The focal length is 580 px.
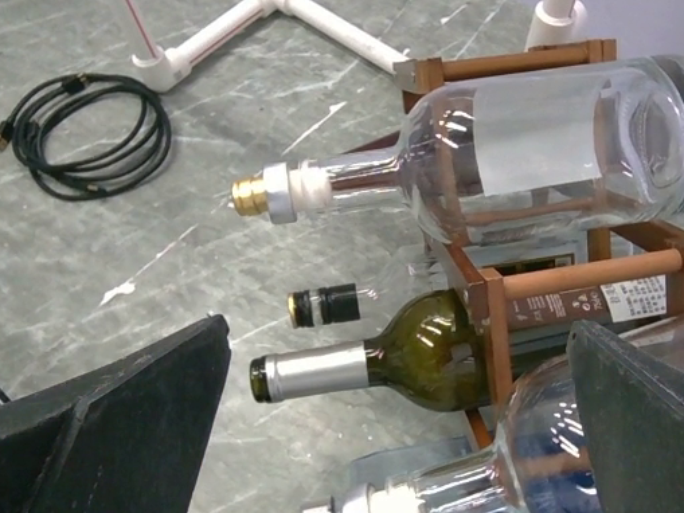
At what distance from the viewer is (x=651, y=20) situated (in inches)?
24.28

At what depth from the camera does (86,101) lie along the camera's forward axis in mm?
695

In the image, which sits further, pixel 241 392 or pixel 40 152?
pixel 40 152

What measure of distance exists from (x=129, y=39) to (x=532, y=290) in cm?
52.1

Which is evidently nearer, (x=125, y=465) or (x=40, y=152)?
(x=125, y=465)

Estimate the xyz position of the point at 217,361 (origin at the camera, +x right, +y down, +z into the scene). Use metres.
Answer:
(-0.030, 0.026, 0.147)

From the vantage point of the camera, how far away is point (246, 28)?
73.7 centimetres

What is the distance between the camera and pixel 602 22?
66.3 centimetres

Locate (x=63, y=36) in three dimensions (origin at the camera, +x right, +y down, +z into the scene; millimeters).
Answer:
(-336, -268, 758)

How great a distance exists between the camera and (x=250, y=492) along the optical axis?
469 millimetres

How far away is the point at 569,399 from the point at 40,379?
46.1cm

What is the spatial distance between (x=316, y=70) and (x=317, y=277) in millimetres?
274

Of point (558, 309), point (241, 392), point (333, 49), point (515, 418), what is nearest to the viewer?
point (515, 418)

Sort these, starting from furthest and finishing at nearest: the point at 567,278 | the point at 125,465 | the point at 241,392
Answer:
the point at 241,392 > the point at 567,278 > the point at 125,465

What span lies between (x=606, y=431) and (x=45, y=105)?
72.7 centimetres

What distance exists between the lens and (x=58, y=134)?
676mm

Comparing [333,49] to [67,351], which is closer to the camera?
[67,351]

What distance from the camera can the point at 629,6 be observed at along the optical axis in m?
0.626

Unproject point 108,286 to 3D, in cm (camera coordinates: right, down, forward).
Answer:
(-21.6, 2.8, 57.5)

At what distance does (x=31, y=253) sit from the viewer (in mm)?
603

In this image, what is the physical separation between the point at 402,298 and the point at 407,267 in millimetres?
28

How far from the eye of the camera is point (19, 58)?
74.4 centimetres

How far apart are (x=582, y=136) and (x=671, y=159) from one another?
50mm
